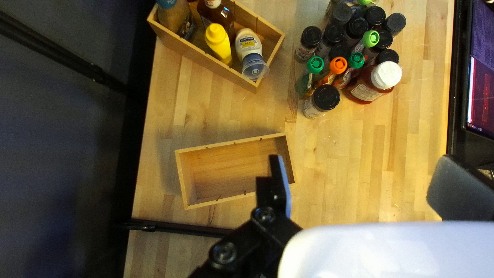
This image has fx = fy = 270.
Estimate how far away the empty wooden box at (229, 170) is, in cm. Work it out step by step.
Actual size ≈ 26.4 cm
Opposite edges: (179, 180), (290, 160)
Size in pixels = sqrt((290 - 179)^2 + (180 - 160)^2) = 113 px
Distance = focal length * actual size / size in pixels = 270 * 26.4 / 113 = 63.1 cm
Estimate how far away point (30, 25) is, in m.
0.528
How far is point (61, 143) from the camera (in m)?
0.620
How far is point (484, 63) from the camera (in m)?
0.719
